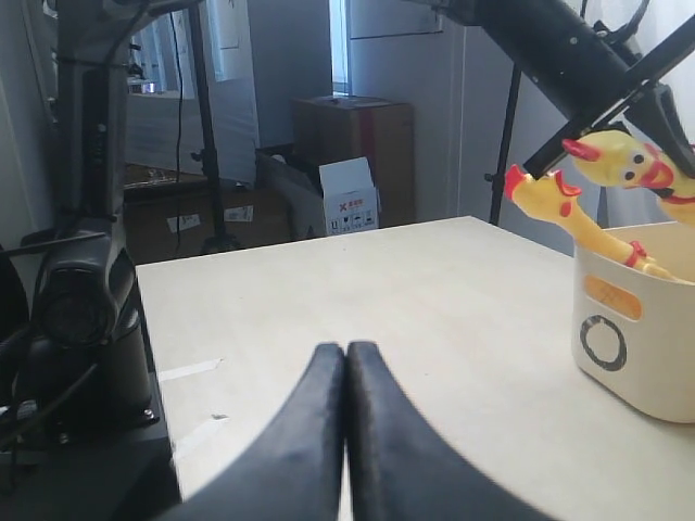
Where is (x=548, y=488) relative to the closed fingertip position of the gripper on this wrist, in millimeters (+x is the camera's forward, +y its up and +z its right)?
(315, -170, 164)

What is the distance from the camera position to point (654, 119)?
42.5 centimetres

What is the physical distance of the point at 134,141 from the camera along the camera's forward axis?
5.944 ft

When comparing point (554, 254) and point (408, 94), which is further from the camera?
point (408, 94)

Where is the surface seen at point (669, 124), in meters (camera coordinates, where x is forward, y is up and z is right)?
(0.424, 0.089, 0.254)

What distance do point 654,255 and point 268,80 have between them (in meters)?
2.48

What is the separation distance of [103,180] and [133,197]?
1294 millimetres

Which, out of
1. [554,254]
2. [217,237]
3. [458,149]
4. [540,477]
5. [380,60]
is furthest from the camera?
[380,60]

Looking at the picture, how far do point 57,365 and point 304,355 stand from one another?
269 millimetres

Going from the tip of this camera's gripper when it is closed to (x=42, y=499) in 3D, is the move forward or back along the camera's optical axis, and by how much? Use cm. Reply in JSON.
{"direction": "forward", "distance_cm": 28.0}

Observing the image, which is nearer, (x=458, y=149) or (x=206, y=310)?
(x=206, y=310)

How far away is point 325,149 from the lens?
2222 millimetres

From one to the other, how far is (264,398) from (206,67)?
1295 millimetres

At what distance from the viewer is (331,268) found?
89.9cm

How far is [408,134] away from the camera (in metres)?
2.13

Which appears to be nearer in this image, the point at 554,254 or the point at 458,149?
the point at 554,254

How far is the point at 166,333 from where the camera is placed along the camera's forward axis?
0.69m

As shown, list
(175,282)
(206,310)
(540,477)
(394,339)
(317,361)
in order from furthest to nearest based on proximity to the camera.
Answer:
1. (175,282)
2. (206,310)
3. (394,339)
4. (540,477)
5. (317,361)

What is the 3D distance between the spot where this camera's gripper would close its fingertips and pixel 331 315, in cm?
61.8

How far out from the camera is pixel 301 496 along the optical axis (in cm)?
6.3

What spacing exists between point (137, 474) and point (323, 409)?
40.9cm

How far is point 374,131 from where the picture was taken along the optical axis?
6.751 feet

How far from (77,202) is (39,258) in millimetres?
52

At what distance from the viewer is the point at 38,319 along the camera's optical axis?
40.7 cm

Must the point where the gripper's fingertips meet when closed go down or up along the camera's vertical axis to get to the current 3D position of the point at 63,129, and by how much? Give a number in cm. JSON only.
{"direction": "up", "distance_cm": 11.7}

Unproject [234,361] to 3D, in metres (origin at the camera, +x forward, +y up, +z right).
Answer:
(0.622, -0.144, -0.130)

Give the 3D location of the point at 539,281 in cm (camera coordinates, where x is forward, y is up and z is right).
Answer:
(83.0, -6.7, 29.8)
